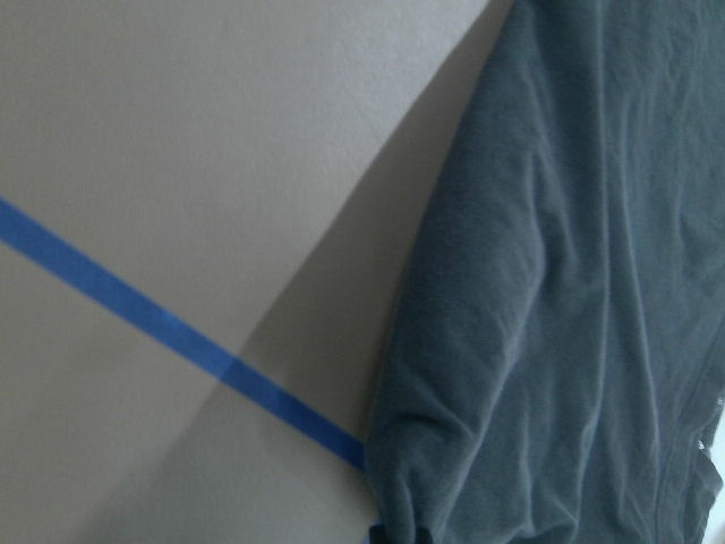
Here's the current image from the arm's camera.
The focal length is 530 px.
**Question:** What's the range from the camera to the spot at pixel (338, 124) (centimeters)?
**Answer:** 20.1 cm

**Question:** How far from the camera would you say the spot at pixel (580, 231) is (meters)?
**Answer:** 0.261 m

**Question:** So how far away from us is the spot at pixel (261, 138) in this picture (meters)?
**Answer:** 0.185 m

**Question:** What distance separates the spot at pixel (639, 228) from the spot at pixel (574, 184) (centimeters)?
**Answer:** 8.8 cm

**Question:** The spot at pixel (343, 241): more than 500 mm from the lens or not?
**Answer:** no

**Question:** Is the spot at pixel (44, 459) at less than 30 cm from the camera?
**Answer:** yes

